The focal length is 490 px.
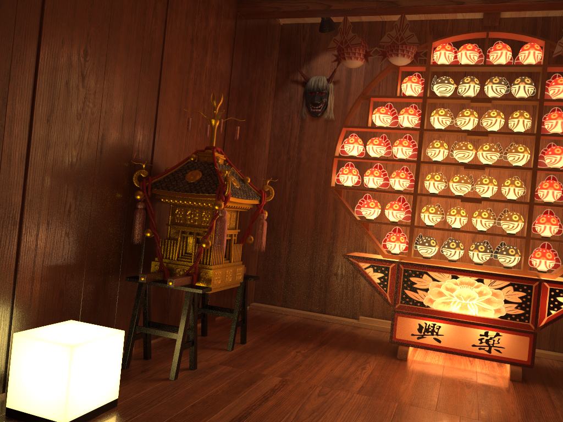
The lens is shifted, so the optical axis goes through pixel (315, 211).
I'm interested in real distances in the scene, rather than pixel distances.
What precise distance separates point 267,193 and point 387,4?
6.14 feet

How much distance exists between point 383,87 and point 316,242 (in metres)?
1.41

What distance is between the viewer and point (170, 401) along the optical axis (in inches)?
83.5

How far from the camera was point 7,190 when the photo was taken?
1.94 meters

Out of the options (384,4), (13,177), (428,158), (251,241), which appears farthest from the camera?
(428,158)

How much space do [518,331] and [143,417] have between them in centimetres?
219

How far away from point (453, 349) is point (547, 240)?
0.90 metres

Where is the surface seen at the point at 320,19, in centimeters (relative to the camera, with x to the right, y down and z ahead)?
(4, -164, 416)

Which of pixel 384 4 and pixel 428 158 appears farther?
pixel 428 158

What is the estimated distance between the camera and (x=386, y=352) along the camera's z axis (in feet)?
10.7

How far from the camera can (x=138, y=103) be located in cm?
263

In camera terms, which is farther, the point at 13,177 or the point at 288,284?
the point at 288,284

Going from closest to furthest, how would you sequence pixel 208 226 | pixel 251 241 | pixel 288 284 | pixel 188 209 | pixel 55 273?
pixel 55 273 < pixel 208 226 < pixel 188 209 < pixel 251 241 < pixel 288 284

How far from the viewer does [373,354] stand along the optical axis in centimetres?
316

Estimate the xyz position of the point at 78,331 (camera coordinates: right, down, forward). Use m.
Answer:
(-0.95, 0.48, 1.95)

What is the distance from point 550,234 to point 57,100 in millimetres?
2843

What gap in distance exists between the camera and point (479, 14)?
3753mm

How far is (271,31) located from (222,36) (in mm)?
864

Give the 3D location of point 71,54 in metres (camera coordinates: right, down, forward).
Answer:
(-1.09, -0.70, 2.18)

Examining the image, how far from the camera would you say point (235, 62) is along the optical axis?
141 inches

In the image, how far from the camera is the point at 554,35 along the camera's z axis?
3.65 metres

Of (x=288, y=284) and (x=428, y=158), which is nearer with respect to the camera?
(x=428, y=158)

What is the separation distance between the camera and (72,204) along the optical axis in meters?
2.26
